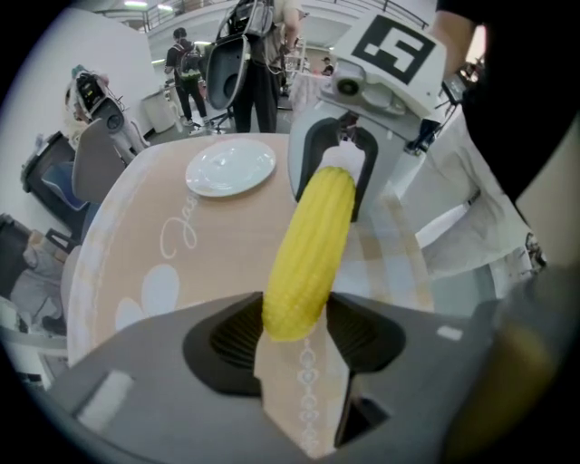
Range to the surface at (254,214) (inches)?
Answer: 6.7
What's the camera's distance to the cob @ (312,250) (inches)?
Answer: 4.2
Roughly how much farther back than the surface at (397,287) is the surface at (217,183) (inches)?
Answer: 2.1
